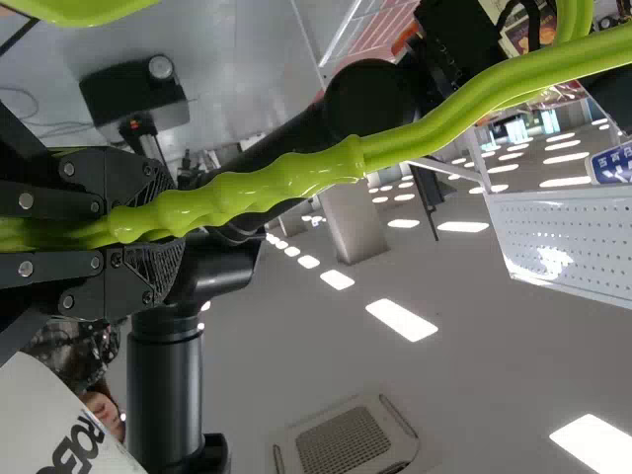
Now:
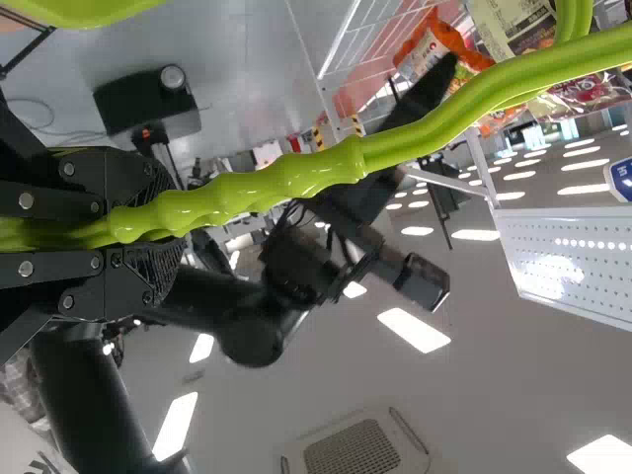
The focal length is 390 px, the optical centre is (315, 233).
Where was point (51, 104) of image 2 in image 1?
[35, 94]
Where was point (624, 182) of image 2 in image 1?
[604, 173]
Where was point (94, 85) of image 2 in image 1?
[79, 75]
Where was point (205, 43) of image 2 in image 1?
[194, 34]
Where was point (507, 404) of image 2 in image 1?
[493, 389]
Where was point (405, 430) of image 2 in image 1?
[395, 416]
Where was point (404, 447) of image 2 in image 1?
[394, 433]
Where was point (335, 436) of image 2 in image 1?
[326, 424]
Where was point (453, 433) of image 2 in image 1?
[442, 417]
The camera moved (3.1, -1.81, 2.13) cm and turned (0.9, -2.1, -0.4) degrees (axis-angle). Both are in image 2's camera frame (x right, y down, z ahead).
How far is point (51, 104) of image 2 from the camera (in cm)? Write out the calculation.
In image 1: (35, 94)
Lens distortion: small
Without the rotation = (35, 94) rotated by (-0.9, 2.1, 0.4) degrees = (58, 102)
Shift in x = 58 - 51 = 7 px, too small to triangulate
Depth by eye: about 250.1 cm
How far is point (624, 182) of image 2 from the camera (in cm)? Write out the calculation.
In image 1: (604, 173)
Lens distortion: small
Without the rotation = (604, 173) rotated by (-0.9, 2.1, 0.4) degrees = (626, 180)
Shift in x = 626 - 624 = 2 px, too small to triangulate
Depth by eye: about 216.3 cm
